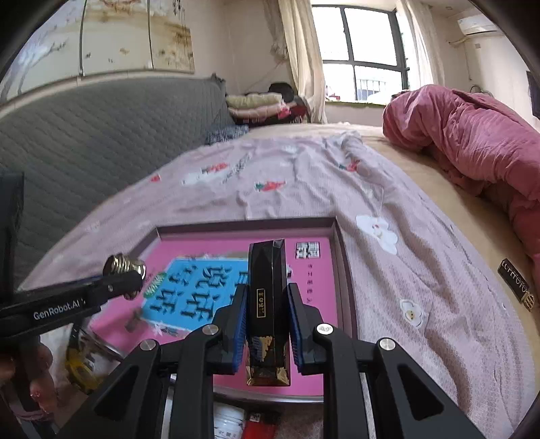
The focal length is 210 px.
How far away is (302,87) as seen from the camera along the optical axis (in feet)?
6.61

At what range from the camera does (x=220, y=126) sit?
145.6 centimetres

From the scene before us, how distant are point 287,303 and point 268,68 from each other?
2.94 metres

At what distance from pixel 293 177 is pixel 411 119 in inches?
20.62

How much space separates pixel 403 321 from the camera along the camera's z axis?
0.16m

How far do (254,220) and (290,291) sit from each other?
19.8cm

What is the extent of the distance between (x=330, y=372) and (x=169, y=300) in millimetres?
220

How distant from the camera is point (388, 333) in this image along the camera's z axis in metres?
0.15

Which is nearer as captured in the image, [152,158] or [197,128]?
[152,158]

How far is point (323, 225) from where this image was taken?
278 mm

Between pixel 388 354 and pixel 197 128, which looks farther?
pixel 197 128

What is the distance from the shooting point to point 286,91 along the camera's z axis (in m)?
2.05

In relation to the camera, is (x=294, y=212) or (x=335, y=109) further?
(x=335, y=109)

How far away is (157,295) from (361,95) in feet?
12.21

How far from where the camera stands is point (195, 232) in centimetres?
32.3

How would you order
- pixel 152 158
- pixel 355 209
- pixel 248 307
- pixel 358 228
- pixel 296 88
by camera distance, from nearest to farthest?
1. pixel 248 307
2. pixel 358 228
3. pixel 355 209
4. pixel 152 158
5. pixel 296 88

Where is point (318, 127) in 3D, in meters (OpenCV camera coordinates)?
(0.366, -0.796, 1.329)

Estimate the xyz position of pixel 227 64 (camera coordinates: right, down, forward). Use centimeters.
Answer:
(-51.6, -215.8, 189.5)

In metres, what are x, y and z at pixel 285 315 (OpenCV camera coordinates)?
(0.009, 0.041, 0.103)

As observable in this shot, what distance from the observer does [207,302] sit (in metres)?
0.21

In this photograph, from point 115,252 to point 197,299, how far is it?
24.6 centimetres

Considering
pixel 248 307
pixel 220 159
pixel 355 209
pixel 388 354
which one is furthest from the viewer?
pixel 220 159

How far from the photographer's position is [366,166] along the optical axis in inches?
17.68
